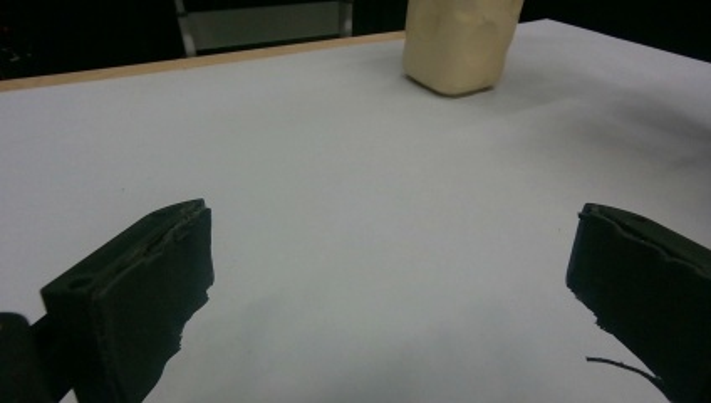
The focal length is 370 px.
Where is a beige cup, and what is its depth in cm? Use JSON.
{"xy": [460, 31], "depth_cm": 30.8}
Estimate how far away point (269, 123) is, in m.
0.298
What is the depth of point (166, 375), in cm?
14.0
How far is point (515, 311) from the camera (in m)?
0.169
